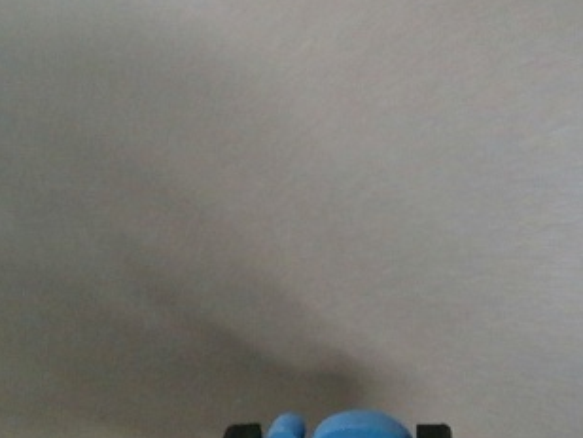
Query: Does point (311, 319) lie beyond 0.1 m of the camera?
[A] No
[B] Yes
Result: B
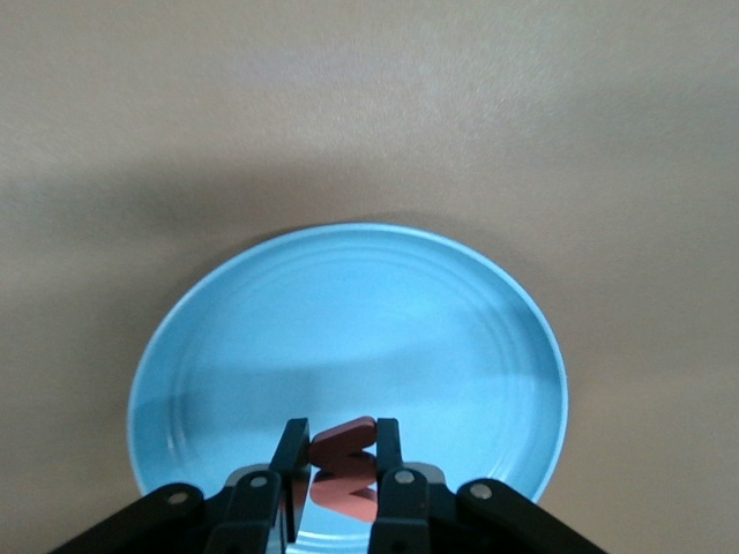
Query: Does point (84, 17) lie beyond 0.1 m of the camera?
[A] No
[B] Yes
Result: B
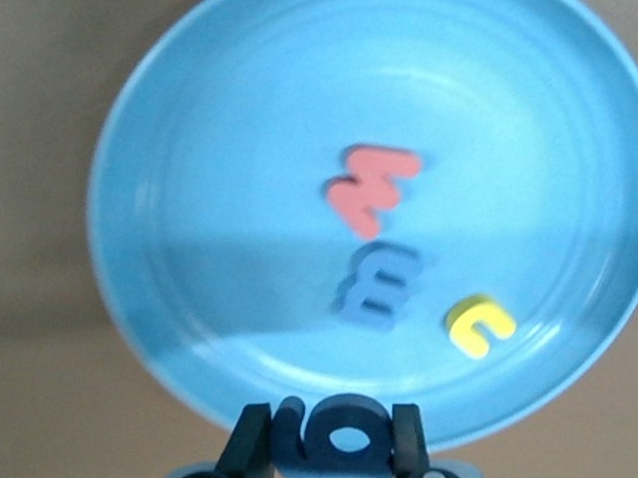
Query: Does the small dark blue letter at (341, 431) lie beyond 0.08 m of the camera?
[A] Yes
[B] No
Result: A
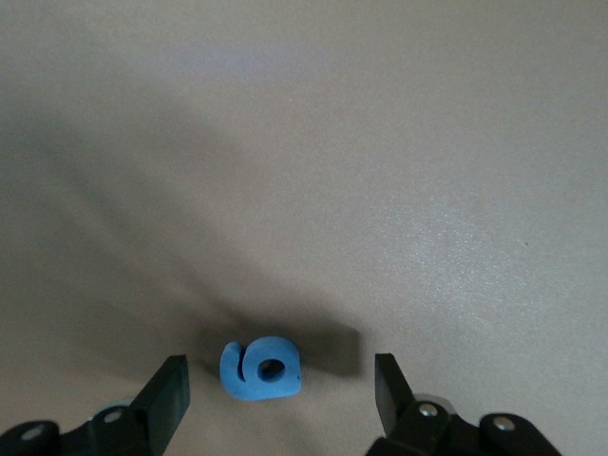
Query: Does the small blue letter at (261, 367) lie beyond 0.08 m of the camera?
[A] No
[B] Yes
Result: B
